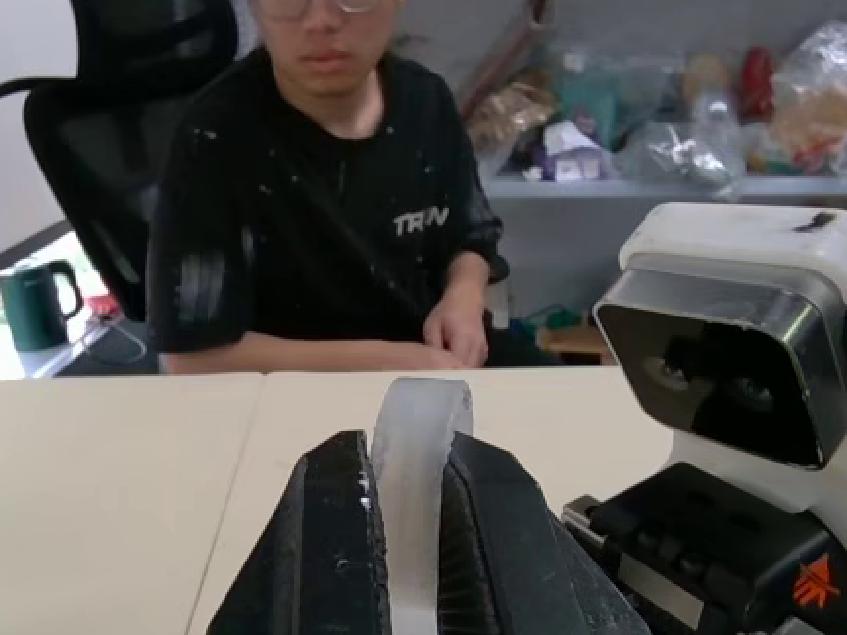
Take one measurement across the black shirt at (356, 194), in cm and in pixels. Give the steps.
True span: about 39.9 cm
Endpoints: (158, 204), (479, 189)
Span in pixels = sqrt((479 - 158)^2 + (204 - 189)^2) = 321 px
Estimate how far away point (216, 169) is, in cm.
85.8
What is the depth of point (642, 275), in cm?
15.0
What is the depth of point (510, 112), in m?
1.401
